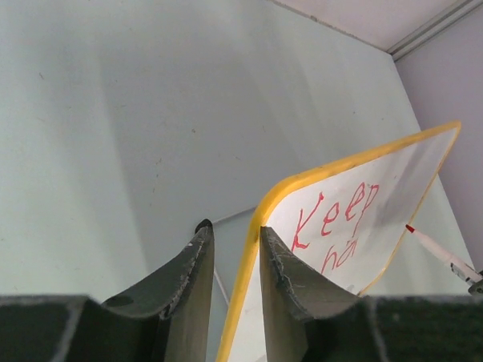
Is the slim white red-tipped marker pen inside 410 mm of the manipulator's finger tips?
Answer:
yes
